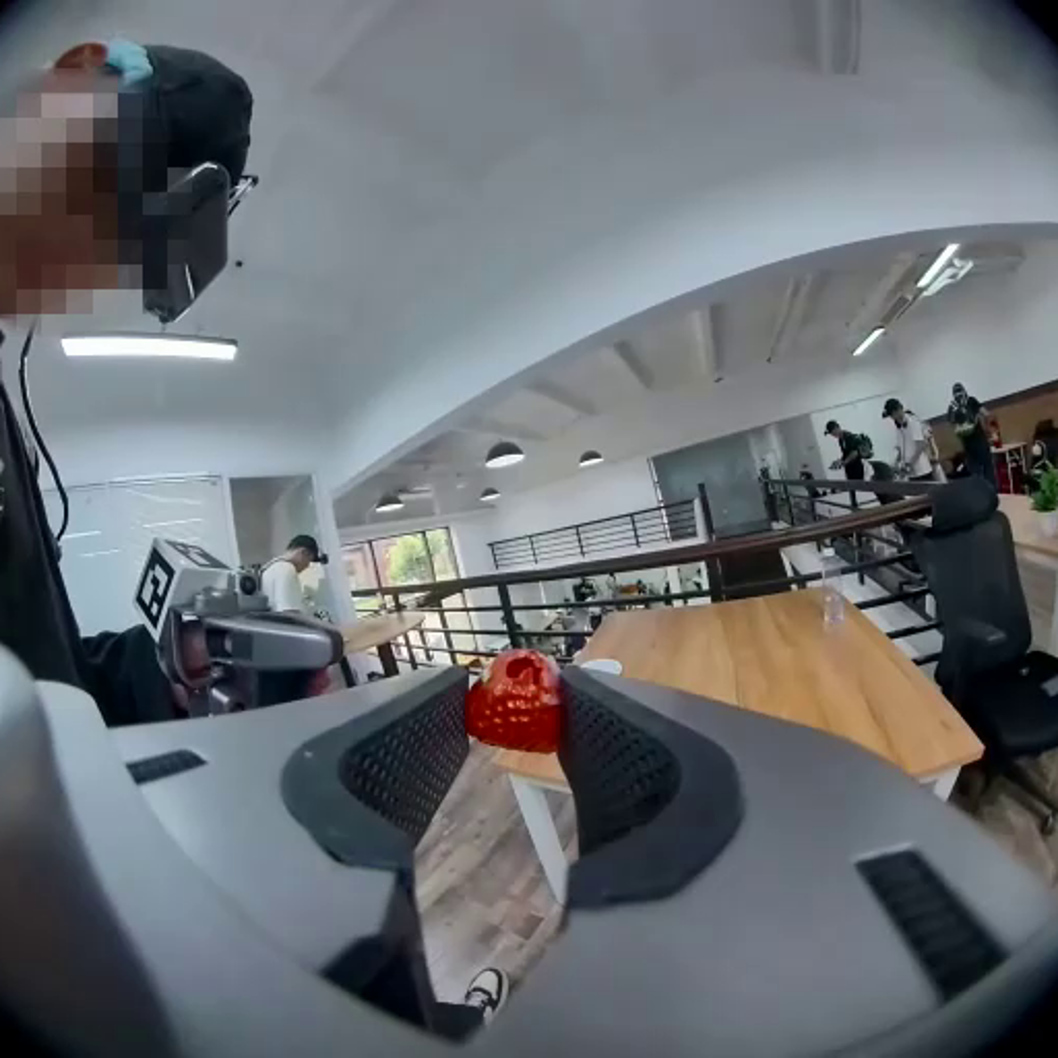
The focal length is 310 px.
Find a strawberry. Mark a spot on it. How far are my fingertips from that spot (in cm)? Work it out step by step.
Where the fingertips would meet: at (496, 686), depth ≈ 10.7 cm
Strawberry: at (517, 701), depth ≈ 7.6 cm
Forward = object depth - fingertip depth = 7.6 - 10.7 = -3.1 cm
Right of the fingertips ≈ 0.7 cm
Down from the fingertips ≈ -1.1 cm
Distance = √(forward² + right² + down²) = √((-3.1)² + 0.7² + (-1.1)²) = 3.4 cm
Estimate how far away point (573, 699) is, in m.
0.07
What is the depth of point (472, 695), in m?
0.08
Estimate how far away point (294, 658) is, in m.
0.19
